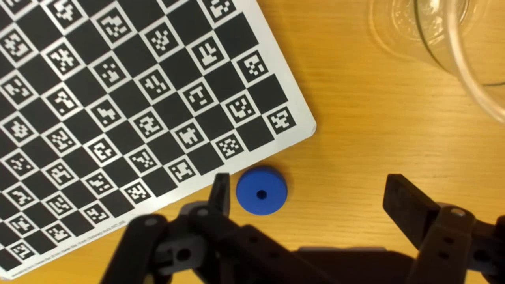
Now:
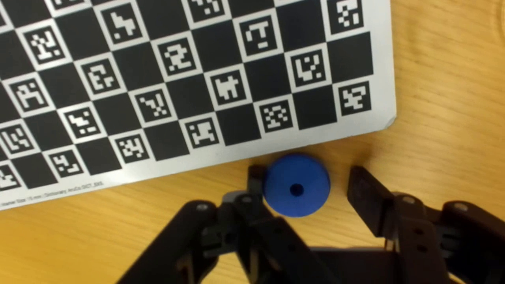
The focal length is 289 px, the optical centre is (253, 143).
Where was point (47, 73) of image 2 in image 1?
[67, 157]
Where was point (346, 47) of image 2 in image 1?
[262, 88]
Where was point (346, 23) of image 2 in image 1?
[256, 73]
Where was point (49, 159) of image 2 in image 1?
[84, 213]
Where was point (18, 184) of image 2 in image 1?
[69, 235]
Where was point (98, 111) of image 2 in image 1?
[107, 173]
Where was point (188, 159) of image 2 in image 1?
[178, 190]
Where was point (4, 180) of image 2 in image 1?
[59, 234]
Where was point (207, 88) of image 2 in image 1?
[175, 140]
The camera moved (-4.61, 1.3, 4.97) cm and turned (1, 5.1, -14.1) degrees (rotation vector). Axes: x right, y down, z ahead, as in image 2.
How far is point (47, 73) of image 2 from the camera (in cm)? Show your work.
Match in image 1: (67, 157)
Lens distortion: small
Corrected for the turn = (67, 157) rotated by (-1, -5.1, 14.1) degrees = (30, 111)
Shift in y = 111 - 73 = 38 px
Pixels from centre = 111 - 143 = -32 px
Depth = (focal length * move down - pixels from centre * move ahead) / shift = (289 * 1.3 - (-32) * 4.97) / 38 = (375.7 - (-159.04)) / 38 = 534.74 / 38 = 14.1 cm
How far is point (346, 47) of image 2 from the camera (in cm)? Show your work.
Match in image 1: (262, 88)
Lens distortion: small
Corrected for the turn = (262, 88) rotated by (-1, -5.1, 14.1) degrees = (249, 94)
Shift in x = 249 - 346 = -97 px
Pixels from centre = 249 - 253 = -4 px
Depth = (focal length * move right - pixels from centre * move ahead) / shift = (289 * (-4.61) - (-4) * 4.97) / (-97) = (-1332.29 - (-19.88)) / (-97) = -1312.41 / (-97) = 13.5 cm
